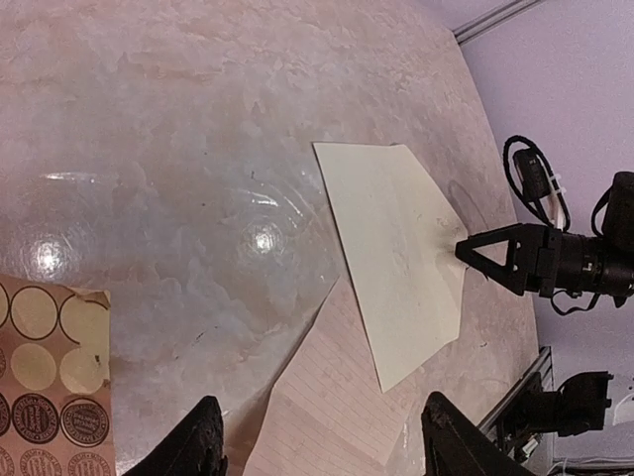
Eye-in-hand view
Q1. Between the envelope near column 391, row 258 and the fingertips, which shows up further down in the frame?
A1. The fingertips are further down in the frame.

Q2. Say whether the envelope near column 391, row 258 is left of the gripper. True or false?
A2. false

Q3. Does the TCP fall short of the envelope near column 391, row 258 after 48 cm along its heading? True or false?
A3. false

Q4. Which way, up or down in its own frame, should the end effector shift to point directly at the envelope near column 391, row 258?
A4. Move down.

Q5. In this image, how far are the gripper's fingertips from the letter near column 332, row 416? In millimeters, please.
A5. The gap is 168 mm.

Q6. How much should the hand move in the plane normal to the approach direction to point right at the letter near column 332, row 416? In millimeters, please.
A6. It's 10 mm to the right and 138 mm down in the gripper's frame.

